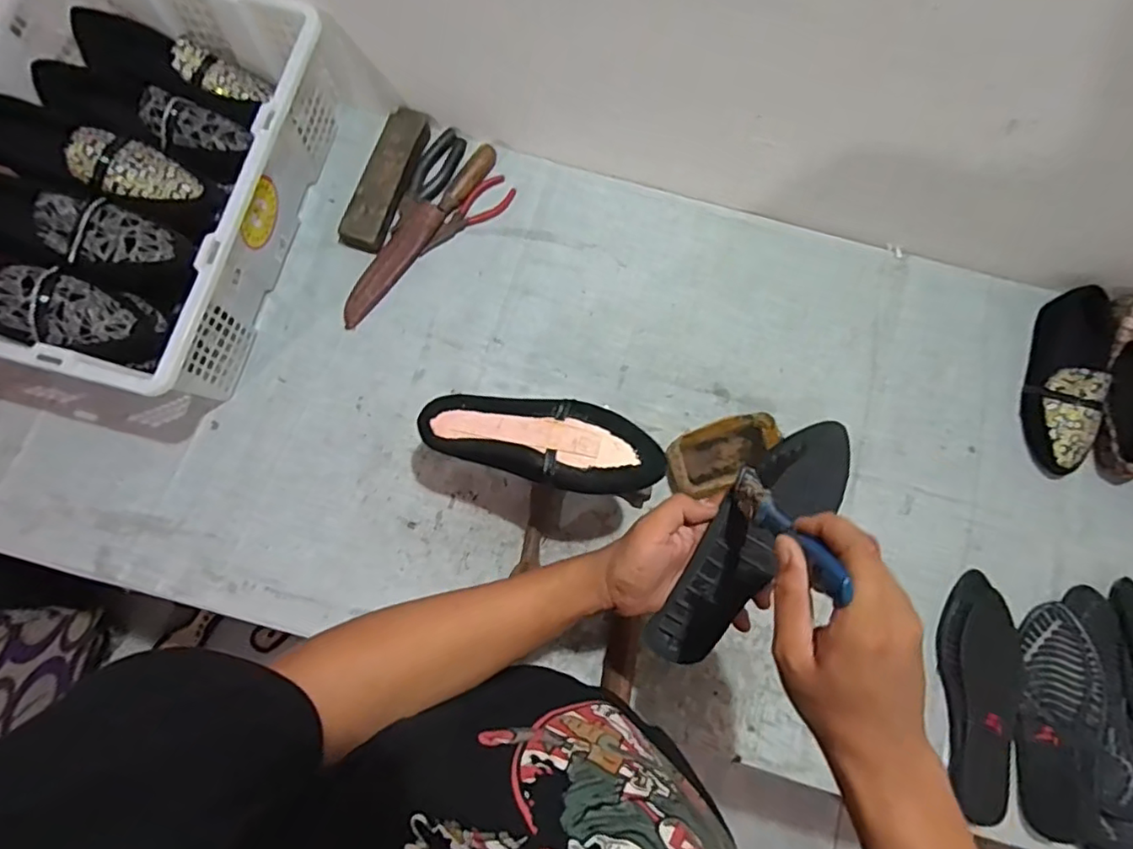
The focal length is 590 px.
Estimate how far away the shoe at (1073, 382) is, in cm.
73.9
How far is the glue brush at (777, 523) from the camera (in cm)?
38.5
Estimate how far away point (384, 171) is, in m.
0.757
